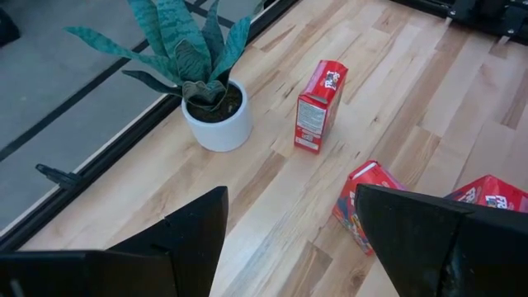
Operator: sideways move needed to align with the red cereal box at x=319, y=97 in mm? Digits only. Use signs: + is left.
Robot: -54
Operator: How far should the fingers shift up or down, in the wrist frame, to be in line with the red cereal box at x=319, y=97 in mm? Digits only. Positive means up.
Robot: 5
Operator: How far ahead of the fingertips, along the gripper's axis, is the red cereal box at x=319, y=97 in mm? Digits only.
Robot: 231
